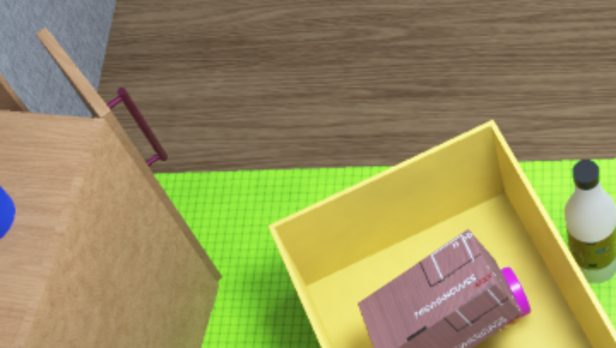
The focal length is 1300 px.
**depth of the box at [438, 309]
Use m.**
1.47 meters.

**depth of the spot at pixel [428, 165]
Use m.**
1.59 meters.

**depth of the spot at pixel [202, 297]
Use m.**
1.70 meters.

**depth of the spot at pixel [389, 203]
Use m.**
1.63 meters.

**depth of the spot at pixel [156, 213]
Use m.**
1.54 meters.

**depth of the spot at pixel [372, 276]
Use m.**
1.70 meters.

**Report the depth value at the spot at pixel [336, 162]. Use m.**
2.57 meters.

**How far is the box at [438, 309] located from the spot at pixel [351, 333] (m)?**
0.22 meters.

